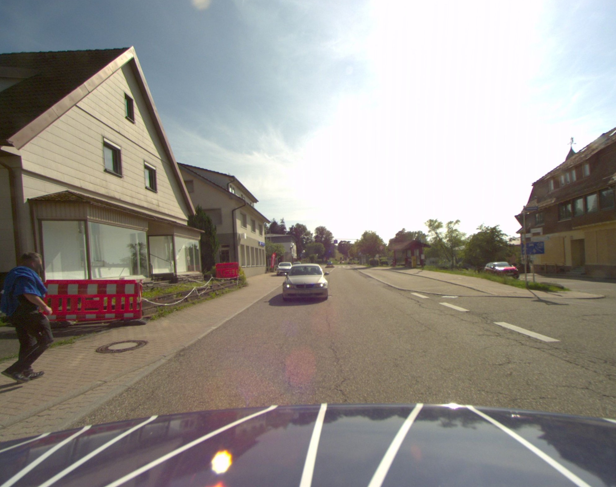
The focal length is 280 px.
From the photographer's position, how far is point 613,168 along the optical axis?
20176 millimetres

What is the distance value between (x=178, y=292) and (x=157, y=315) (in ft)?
13.8

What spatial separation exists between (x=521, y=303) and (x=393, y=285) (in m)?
8.42

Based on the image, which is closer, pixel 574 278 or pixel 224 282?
pixel 224 282

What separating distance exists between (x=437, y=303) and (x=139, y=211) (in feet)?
43.6

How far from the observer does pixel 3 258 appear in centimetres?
807

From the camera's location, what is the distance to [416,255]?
34039 mm

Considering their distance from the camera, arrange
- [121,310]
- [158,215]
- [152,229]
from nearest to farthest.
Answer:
1. [121,310]
2. [152,229]
3. [158,215]

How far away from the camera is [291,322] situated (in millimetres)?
7609

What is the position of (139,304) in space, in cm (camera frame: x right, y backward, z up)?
(-422, -730, -157)

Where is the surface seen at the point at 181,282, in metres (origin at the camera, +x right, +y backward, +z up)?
(-6.10, -14.04, -1.95)

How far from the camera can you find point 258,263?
32396mm

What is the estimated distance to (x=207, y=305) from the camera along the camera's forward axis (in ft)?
36.5

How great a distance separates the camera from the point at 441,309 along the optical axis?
29.0ft

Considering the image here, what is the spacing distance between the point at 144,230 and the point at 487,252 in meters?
47.0

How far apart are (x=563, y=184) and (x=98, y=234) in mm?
36704

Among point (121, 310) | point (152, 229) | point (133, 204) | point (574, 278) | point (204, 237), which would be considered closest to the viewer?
point (121, 310)

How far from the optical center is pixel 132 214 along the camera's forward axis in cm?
1200

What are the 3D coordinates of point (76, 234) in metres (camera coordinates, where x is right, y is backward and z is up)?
(-7.61, -9.87, 0.26)

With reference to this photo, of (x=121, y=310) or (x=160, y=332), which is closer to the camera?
(x=160, y=332)

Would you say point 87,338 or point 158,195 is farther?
point 158,195

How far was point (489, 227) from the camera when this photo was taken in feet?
145

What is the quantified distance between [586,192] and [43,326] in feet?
103
